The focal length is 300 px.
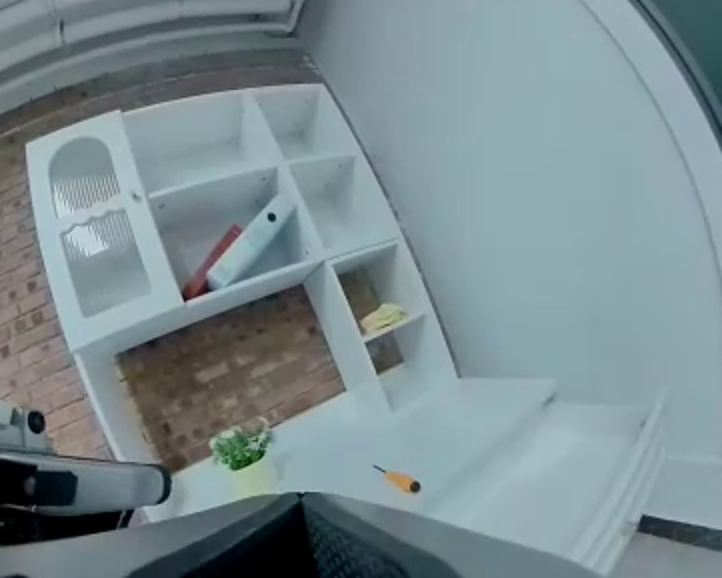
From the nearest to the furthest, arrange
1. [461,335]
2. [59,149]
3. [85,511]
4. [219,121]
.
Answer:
[85,511]
[59,149]
[219,121]
[461,335]

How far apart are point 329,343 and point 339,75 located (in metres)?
1.28

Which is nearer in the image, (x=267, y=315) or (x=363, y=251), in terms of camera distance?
(x=363, y=251)

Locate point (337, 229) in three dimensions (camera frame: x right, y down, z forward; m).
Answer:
(-0.088, -0.230, 1.162)

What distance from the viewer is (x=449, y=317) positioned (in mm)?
1319

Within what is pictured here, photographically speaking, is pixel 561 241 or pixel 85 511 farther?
pixel 561 241

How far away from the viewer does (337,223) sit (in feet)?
3.84

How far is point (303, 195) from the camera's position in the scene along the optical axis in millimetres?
1119

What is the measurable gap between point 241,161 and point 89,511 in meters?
1.17

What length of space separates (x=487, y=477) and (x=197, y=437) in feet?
2.84

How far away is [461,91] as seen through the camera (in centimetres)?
94.1

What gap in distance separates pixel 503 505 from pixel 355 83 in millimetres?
1612

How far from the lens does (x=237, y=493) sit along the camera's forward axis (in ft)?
2.00

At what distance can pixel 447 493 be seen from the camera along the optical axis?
0.46 metres

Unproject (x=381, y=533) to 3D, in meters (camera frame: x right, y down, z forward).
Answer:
(0.008, 0.067, 0.068)

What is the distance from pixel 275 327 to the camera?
1.04 metres

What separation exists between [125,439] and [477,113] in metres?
1.39

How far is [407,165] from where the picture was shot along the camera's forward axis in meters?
1.25

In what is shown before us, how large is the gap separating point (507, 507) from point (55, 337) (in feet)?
4.41

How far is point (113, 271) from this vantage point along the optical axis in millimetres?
593

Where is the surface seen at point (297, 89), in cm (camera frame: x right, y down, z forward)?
(-20.0, -72.2, 100.1)

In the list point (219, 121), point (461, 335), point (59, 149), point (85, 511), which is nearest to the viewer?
point (85, 511)

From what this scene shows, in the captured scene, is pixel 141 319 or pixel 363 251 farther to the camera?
pixel 363 251
